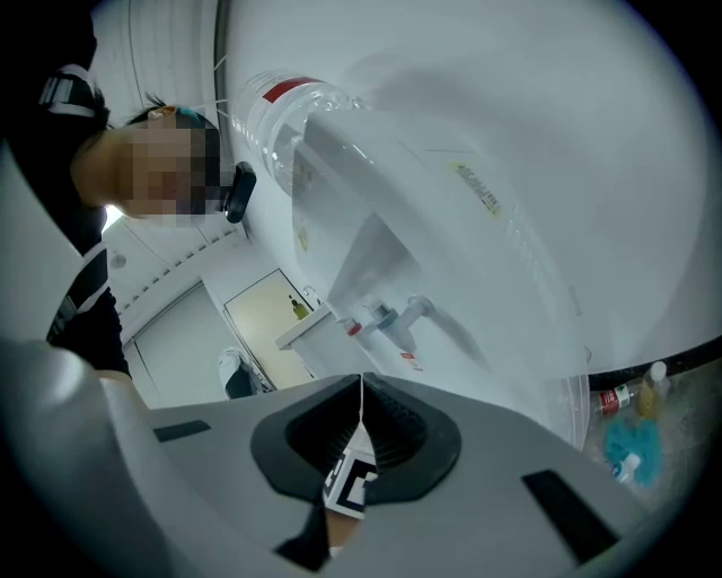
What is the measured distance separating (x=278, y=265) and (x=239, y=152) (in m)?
1.448

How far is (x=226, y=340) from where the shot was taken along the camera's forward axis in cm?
196.2

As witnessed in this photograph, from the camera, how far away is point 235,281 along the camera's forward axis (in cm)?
209.2

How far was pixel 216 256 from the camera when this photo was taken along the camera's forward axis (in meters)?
2.173

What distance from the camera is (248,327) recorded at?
5.897 ft

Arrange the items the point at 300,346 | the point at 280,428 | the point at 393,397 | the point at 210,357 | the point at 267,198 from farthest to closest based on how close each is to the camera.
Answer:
the point at 210,357, the point at 267,198, the point at 300,346, the point at 393,397, the point at 280,428

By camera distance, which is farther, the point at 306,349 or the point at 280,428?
the point at 306,349

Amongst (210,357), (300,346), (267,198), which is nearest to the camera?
(300,346)

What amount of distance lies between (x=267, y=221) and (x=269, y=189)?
0.477 m

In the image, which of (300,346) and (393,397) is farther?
(300,346)

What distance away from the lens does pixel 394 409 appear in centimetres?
7.0

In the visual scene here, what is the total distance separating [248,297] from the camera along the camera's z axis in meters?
1.972

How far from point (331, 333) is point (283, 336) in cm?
21.9

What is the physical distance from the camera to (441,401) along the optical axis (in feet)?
0.214

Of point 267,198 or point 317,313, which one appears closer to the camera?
point 317,313

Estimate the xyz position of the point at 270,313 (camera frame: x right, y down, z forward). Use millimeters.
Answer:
(-1118, 315, 1944)

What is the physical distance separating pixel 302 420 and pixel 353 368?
31.21 inches

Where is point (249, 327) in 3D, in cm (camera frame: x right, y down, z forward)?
(-132.6, 48.1, 180.0)

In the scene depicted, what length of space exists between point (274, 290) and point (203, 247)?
5.086 ft

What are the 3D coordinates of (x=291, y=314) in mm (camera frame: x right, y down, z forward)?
(-857, 330, 2005)

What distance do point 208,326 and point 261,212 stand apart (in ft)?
5.982

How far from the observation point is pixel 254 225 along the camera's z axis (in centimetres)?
200.2

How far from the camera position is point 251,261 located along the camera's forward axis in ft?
7.524
